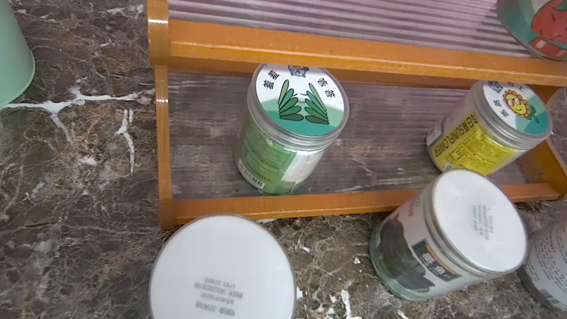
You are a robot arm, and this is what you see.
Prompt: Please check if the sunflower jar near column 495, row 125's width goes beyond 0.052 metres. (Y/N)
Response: Y

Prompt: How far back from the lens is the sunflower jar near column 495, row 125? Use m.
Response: 0.320 metres from the camera.

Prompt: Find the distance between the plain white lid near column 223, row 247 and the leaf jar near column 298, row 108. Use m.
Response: Best guess: 0.120 metres.

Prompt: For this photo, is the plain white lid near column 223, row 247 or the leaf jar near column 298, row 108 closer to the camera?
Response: Pretty sure it's the plain white lid.

